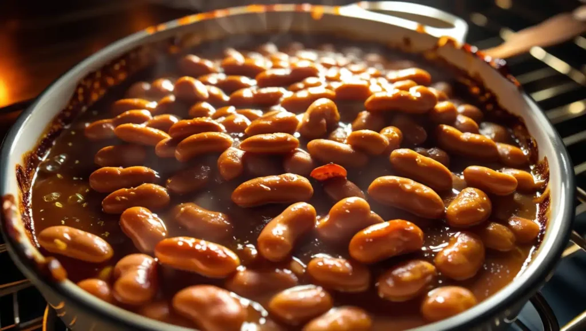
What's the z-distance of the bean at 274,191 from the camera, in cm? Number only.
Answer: 17.9
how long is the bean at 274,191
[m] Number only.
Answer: 0.018
